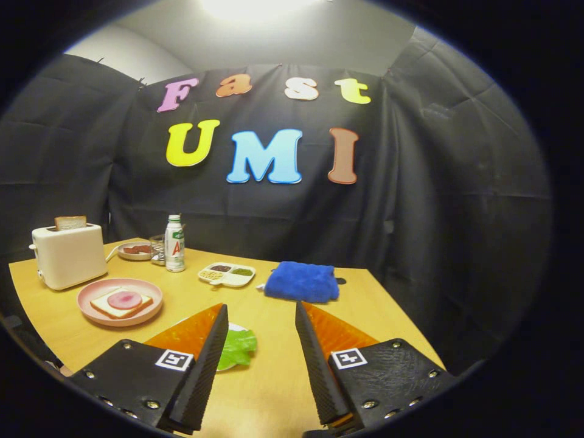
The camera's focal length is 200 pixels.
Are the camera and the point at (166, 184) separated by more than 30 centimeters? Yes
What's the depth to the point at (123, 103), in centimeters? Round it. 55 centimeters
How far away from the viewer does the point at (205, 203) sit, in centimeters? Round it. 67 centimeters
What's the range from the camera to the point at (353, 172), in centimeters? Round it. 62 centimeters
